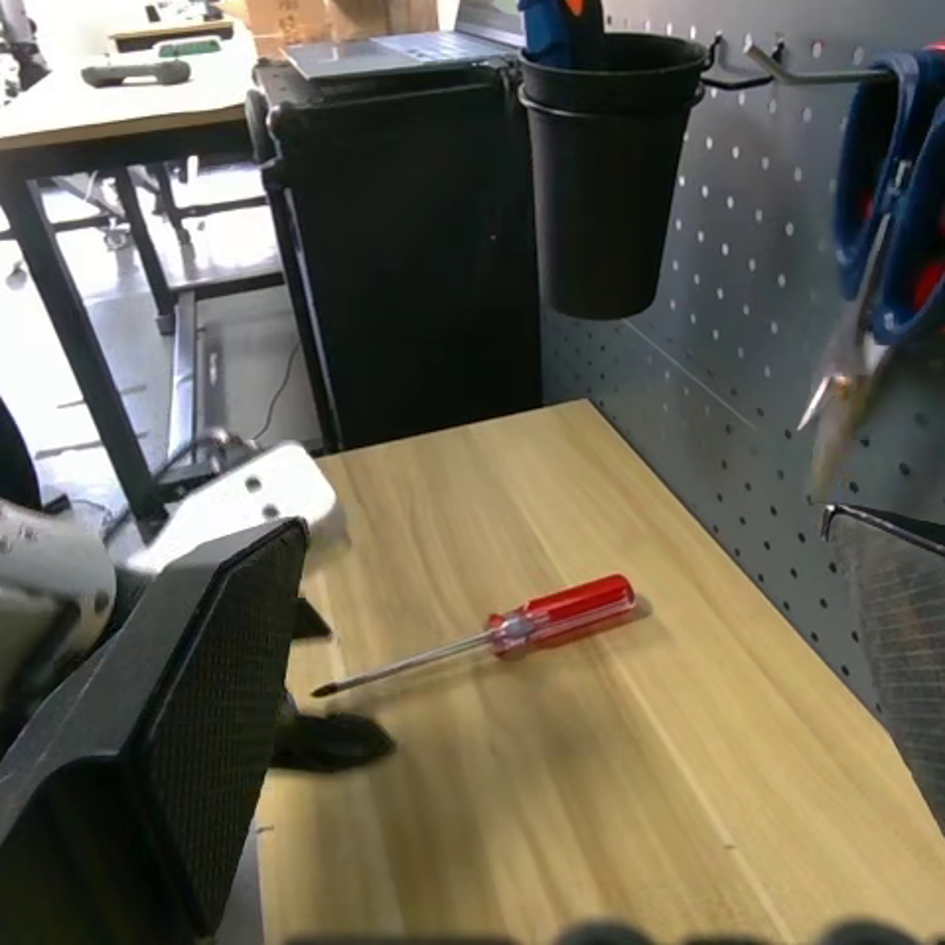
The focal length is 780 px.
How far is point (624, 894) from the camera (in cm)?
30.4
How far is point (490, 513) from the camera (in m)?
0.516
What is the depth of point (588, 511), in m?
0.509
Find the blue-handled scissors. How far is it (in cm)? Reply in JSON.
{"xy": [940, 166], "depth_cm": 23.3}
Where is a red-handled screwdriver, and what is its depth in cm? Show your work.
Pixel: (571, 614)
Opposite edges: (317, 695), (633, 595)
Apparent size = √((633 − 317)² + (695 − 595)²) = 331 px
Physical size ≈ 17.7 cm
Distance from the camera = focal length × physical size / apparent size = 780 × 17.7 / 331 = 41.7 cm
